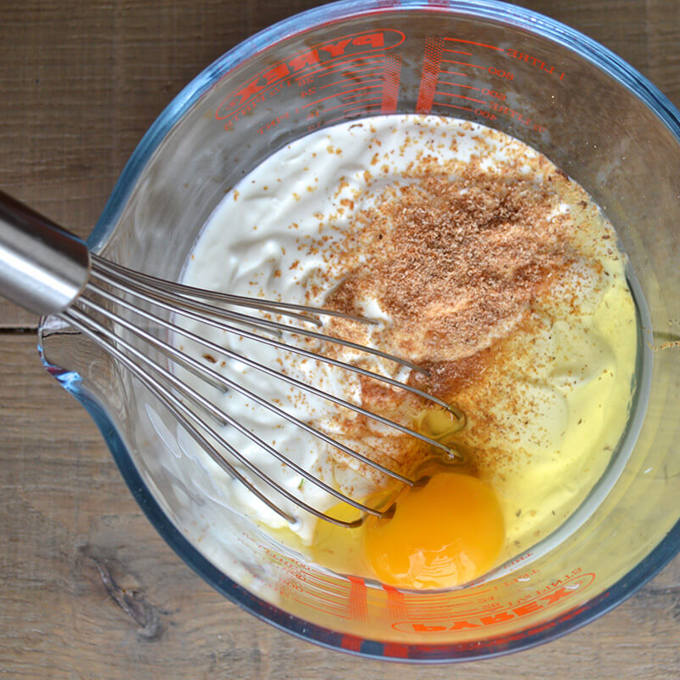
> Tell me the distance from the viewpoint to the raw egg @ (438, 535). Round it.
Approx. 24 centimeters.
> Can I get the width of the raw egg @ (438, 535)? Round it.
Approx. 4 centimeters.
